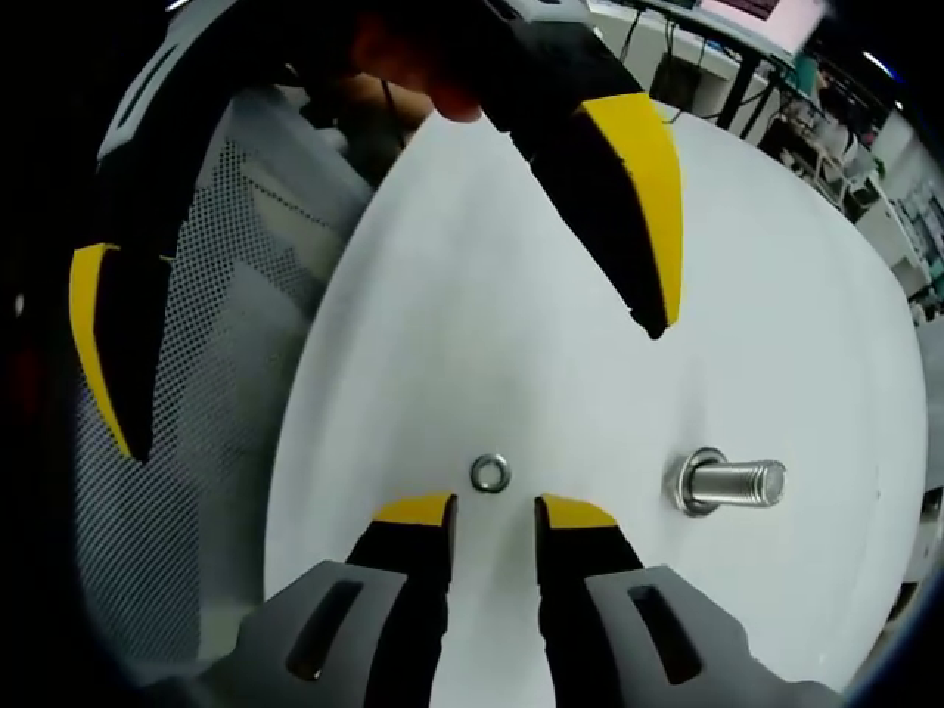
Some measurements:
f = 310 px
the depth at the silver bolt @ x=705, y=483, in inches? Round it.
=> 4 inches.
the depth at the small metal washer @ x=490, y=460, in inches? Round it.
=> 6 inches.
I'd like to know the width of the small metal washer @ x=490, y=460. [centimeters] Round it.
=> 2 centimeters.
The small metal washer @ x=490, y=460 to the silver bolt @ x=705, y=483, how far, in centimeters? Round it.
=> 10 centimeters.
